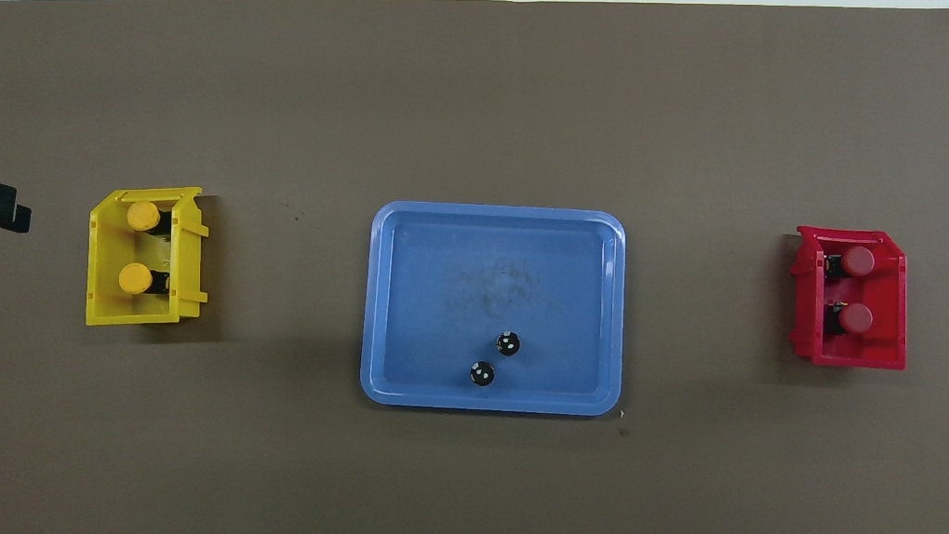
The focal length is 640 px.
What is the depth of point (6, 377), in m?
0.844
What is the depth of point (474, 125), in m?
0.882
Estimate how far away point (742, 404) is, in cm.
83.9
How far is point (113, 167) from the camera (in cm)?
87.7
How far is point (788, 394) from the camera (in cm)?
83.8
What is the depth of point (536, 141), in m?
0.878
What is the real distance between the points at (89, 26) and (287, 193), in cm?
37.0
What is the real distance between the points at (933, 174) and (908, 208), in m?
0.062
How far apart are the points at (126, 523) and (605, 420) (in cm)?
62.7
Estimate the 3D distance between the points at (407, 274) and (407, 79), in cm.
27.4
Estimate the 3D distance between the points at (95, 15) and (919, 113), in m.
1.161
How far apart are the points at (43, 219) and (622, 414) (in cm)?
82.7
